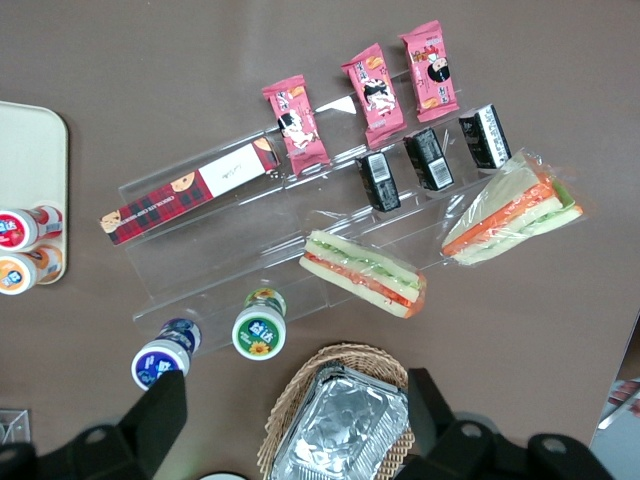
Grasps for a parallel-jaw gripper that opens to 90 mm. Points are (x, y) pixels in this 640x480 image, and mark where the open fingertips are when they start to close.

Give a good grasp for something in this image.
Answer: [[350, 109], [395, 89]]

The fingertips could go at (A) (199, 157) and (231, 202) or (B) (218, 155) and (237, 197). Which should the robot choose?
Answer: A

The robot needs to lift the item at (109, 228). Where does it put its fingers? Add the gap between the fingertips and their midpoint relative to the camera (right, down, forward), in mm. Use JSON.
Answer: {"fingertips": [[183, 169], [206, 211]], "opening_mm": 62, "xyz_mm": [-171, -66, 511]}

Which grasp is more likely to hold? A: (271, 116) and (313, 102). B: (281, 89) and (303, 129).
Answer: A

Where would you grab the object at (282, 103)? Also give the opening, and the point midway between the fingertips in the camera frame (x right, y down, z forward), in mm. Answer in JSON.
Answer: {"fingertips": [[266, 115], [325, 131]], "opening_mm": 86, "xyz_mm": [-40, -165, 542]}

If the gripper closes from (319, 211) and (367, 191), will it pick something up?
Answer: No

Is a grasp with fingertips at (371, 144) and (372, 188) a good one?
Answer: No

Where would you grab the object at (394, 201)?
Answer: [[357, 188], [396, 173]]

